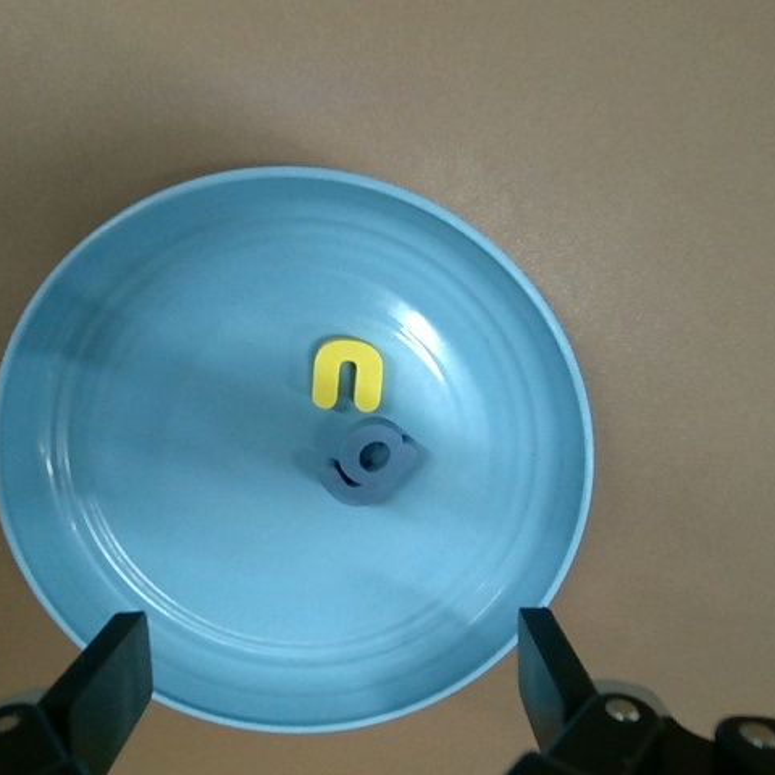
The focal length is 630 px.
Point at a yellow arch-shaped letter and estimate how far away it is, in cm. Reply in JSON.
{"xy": [335, 354], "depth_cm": 20.8}
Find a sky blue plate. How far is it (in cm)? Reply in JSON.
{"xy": [163, 443], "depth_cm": 21.8}
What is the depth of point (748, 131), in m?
0.206
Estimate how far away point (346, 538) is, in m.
0.229
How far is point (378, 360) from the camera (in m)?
0.209
